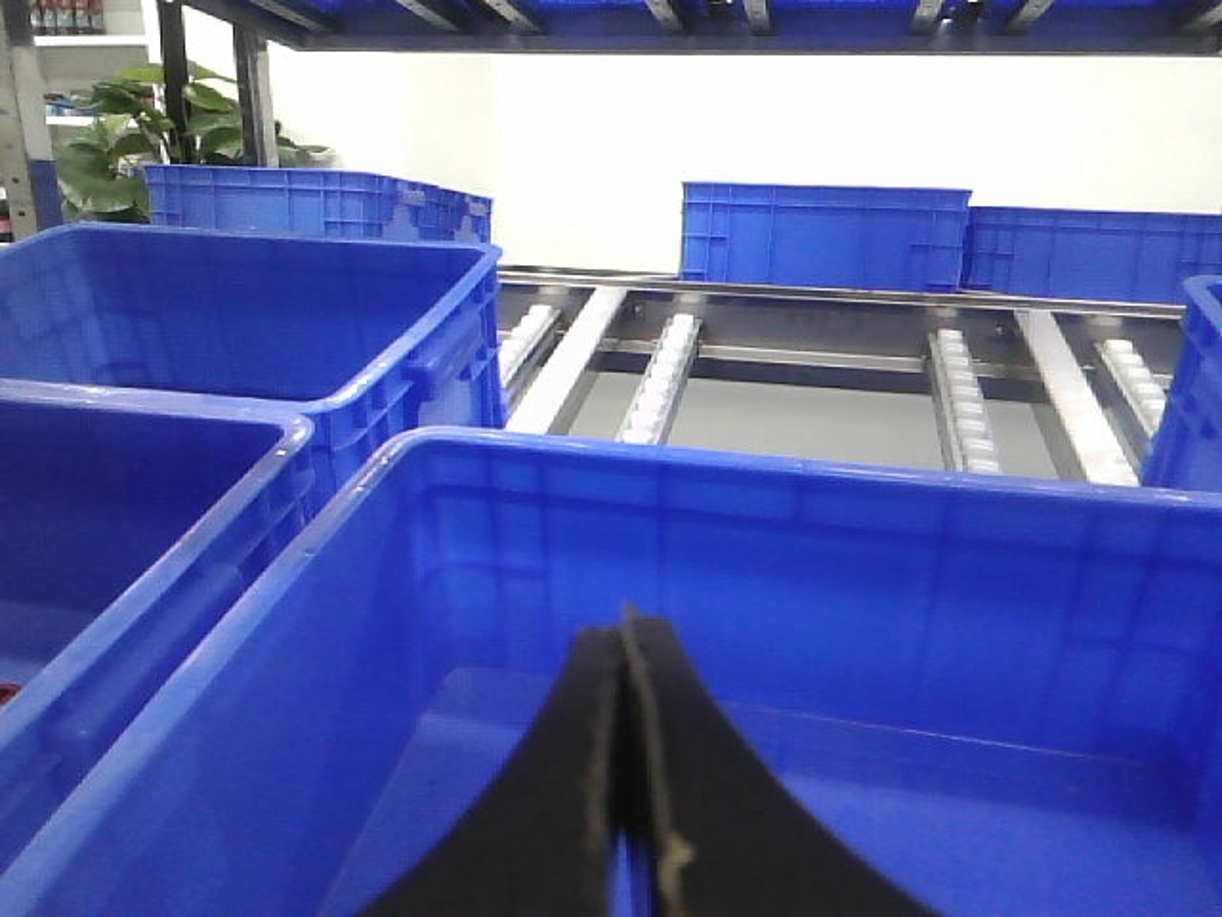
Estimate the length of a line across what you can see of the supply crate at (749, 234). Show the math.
Real span ≈ 41.5 cm
Opposite edges: (684, 232), (963, 241)
Span in the image = √((963 − 684)² + (241 − 232)²) = 279 px
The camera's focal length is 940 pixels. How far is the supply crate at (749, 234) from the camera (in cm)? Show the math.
Distance from the camera = focal length × real span ÷ span in the image = 940 × 41.5 ÷ 279 = 139.8 cm
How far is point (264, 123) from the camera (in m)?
2.099
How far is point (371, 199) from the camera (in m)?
1.586
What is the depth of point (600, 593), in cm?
51.8
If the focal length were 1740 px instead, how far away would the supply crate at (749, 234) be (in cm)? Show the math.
Distance from the camera = focal length × real span ÷ span in the image = 1740 × 41.5 ÷ 279 = 258.8 cm
